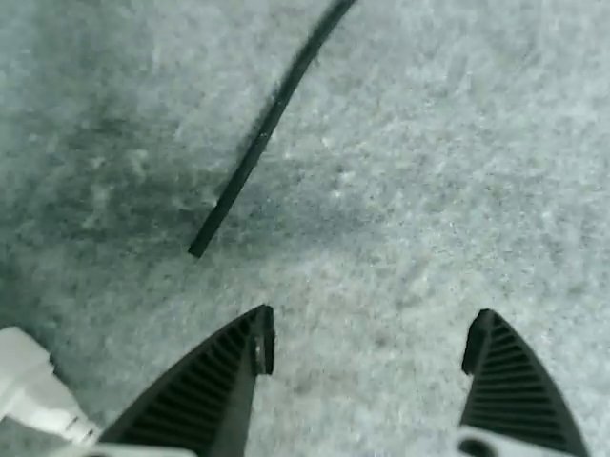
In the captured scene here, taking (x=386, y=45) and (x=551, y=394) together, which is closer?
(x=551, y=394)

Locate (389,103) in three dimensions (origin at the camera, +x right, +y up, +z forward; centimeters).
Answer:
(3.0, 5.2, 17.6)

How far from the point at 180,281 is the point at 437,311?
0.340 ft

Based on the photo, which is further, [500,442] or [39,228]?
[39,228]

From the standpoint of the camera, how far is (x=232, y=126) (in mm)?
174

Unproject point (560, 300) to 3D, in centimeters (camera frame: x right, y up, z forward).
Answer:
(9.8, -2.8, 17.2)

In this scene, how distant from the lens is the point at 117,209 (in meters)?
0.172

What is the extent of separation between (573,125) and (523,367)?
12.6 cm

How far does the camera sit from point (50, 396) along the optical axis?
15.9 centimetres

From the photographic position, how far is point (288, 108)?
6.88 inches

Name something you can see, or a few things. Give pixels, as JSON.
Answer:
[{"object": "black cord", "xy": [258, 153]}]

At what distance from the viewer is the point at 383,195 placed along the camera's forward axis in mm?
173

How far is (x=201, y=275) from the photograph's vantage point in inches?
6.78

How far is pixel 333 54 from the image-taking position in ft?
0.580

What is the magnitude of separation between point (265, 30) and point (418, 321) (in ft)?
0.438

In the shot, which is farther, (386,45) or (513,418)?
(386,45)

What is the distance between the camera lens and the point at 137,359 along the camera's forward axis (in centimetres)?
17.2

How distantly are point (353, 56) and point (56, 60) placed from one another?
120 millimetres
